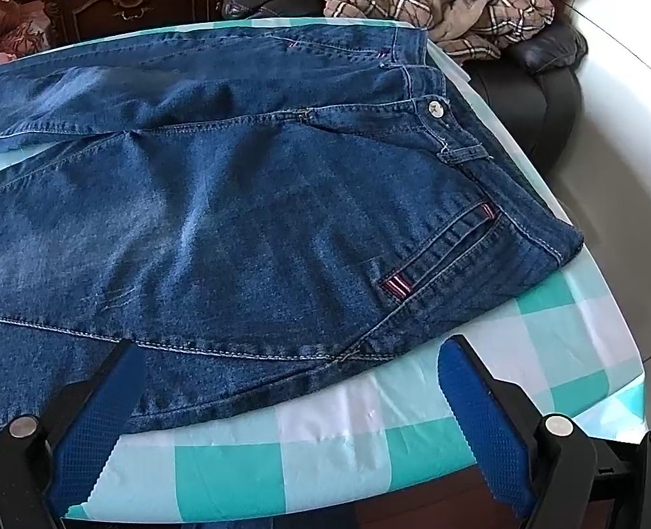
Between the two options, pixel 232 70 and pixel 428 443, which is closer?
pixel 428 443

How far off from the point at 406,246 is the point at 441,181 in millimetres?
75

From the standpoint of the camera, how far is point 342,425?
0.202 m

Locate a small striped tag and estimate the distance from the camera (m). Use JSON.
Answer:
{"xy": [395, 285], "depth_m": 0.249}

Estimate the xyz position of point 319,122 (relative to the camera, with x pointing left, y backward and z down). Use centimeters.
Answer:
(0.4, -32.3, -11.9)

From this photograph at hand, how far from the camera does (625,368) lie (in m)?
0.237

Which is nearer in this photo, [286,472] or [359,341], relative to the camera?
[286,472]

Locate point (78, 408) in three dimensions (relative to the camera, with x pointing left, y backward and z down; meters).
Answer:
(0.053, -0.071, 0.032)

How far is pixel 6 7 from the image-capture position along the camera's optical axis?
0.739 metres

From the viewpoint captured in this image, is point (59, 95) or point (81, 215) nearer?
point (81, 215)

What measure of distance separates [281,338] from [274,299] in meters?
0.025

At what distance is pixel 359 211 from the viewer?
0.273m

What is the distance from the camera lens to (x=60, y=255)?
23.1 centimetres

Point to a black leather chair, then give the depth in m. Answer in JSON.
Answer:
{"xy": [526, 65], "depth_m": 0.815}

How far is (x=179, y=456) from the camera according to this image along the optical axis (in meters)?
0.181

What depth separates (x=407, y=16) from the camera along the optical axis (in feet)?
2.290

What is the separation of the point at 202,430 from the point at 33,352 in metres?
0.117

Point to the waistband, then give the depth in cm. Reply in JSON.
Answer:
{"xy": [448, 124], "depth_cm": 34.9}

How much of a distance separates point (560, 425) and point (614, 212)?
1.064 m

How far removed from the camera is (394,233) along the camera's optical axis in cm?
26.9
